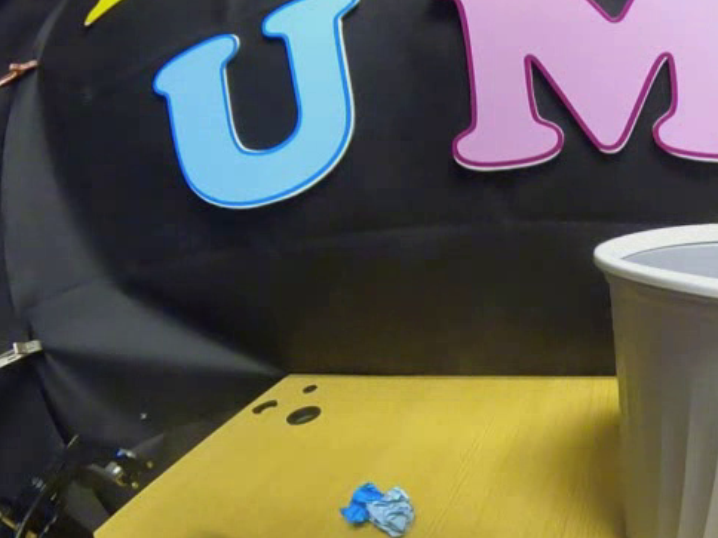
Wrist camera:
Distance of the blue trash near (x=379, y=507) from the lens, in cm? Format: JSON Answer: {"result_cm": 37}
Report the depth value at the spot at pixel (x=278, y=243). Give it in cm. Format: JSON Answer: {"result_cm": 71}
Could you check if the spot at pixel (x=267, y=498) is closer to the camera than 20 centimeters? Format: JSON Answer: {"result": false}
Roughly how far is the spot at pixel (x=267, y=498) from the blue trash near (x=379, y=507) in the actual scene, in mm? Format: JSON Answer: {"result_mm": 178}
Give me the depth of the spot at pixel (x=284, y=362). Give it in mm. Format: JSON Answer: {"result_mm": 819}
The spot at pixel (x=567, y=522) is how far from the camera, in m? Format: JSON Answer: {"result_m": 0.31}
